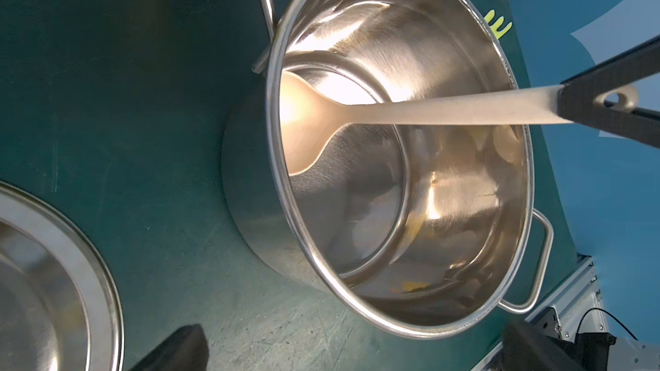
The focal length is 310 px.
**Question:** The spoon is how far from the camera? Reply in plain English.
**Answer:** 29.0 cm from the camera.

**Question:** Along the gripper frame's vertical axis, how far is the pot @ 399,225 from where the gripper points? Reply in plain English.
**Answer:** Move the gripper 17.9 cm down.

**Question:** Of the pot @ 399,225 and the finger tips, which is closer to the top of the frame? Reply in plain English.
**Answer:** The pot @ 399,225 is closer to the top edge than the finger tips.

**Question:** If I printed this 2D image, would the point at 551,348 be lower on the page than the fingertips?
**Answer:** Yes.

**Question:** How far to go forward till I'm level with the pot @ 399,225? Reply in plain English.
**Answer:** 25.0 cm from the fingertips.

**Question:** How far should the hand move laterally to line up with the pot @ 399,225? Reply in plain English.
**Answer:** Probably 5.6 cm to the right.

